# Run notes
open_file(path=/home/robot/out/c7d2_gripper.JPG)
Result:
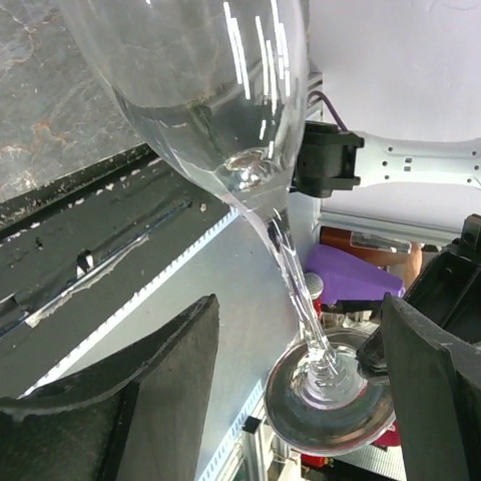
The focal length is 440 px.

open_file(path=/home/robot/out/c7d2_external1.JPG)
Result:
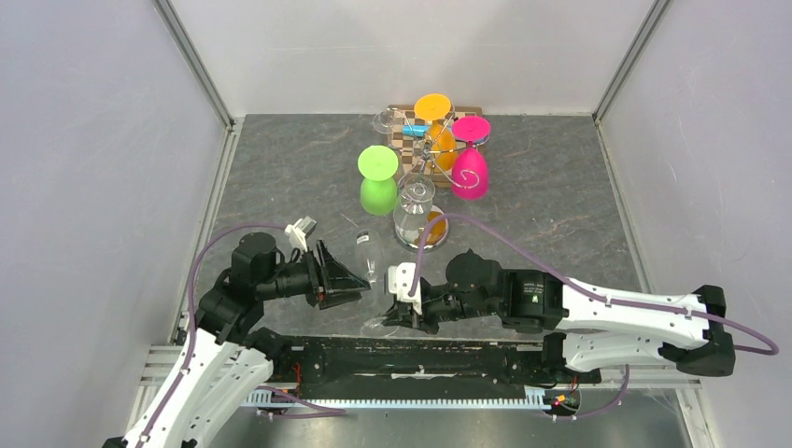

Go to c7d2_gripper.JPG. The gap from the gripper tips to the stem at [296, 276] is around 0.5 inches.
